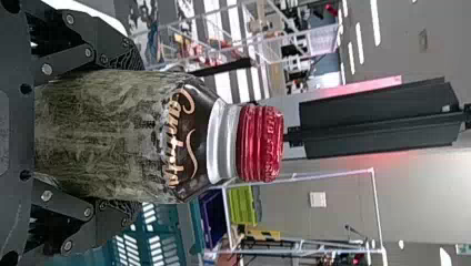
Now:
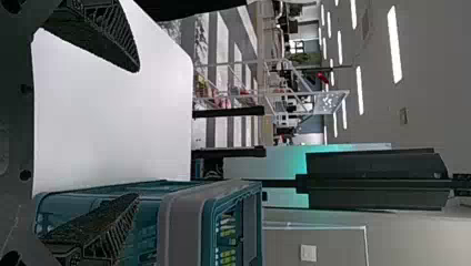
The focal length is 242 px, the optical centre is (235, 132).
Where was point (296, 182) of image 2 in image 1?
[288, 136]
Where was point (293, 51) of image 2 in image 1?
out of view
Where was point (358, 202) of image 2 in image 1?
[358, 148]
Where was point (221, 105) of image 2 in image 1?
[209, 63]
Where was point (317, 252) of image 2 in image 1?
[326, 197]
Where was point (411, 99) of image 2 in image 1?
[433, 17]
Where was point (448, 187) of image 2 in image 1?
[458, 121]
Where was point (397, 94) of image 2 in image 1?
[414, 16]
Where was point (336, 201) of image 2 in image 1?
[334, 149]
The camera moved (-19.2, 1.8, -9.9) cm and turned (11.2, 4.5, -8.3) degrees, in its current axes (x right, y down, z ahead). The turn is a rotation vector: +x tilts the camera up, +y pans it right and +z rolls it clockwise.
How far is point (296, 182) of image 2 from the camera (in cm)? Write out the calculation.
In image 1: (288, 136)
Lens distortion: small
With the camera's turn undone = (288, 136) rotated by (-11.2, -4.5, 8.3) degrees = (265, 190)
Disparity in x = 265 - 296 = -31 px
Pixels from centre = 265 - 235 = 30 px
Depth = (focal length · move right - pixels from centre · move ahead) / disparity = (242 · (-19.2) - 30 · (-9.9)) / (-31) = (-4646.4 - (-297)) / (-31) = -4349.4 / (-31) = 140.3 cm
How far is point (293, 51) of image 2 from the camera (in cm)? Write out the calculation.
In image 1: out of view, so can't triangulate
Depth ≈ 607.9 cm
